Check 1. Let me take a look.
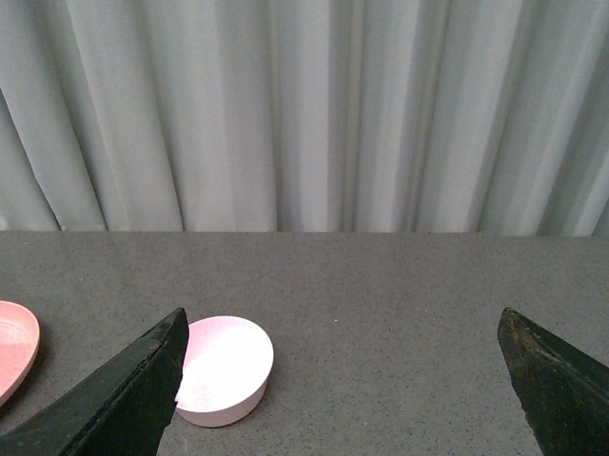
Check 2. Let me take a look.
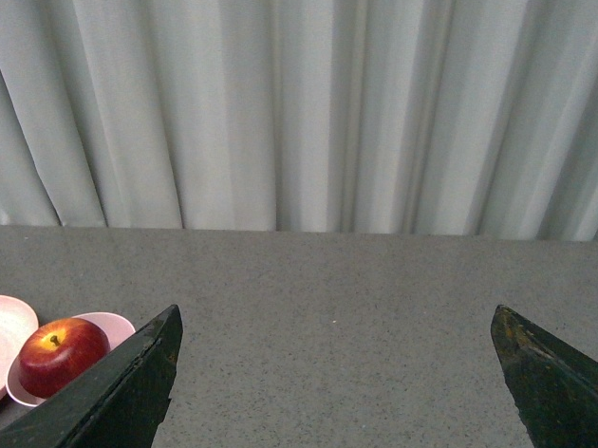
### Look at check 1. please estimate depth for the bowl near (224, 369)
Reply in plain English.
The bowl near (224, 369) lies at roughly 43.6 centimeters from the camera.

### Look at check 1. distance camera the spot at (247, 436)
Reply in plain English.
Relative to the camera, the spot at (247, 436) sits at a depth of 37.0 centimeters.

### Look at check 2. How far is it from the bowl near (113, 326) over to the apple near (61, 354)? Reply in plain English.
The distance of the bowl near (113, 326) from the apple near (61, 354) is about 8.6 centimeters.

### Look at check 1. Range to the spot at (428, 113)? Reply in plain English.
The depth of the spot at (428, 113) is 63.7 centimeters.

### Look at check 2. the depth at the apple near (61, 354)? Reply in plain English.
From where the picture was taken, the apple near (61, 354) is about 34.8 centimeters away.

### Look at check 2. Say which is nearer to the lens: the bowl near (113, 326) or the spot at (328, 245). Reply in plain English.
When the bowl near (113, 326) and the spot at (328, 245) are compared by distance to the camera, the closer is the bowl near (113, 326).

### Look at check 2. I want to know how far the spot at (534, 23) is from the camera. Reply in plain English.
Measured from the camera, the spot at (534, 23) is 55.0 centimeters away.

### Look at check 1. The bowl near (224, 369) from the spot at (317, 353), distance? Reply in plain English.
distance from the bowl near (224, 369) to the spot at (317, 353) is roughly 11.1 centimeters

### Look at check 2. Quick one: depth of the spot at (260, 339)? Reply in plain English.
The range from the camera to the spot at (260, 339) is 47.0 centimeters.

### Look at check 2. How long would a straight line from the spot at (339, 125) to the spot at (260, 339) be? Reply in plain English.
A string stretched from the spot at (339, 125) to the spot at (260, 339) would measure 35.7 centimeters.

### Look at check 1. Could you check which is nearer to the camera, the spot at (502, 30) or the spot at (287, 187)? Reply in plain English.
Between the spot at (287, 187) and the spot at (502, 30), the nearer to the camera turns out to be the spot at (502, 30).

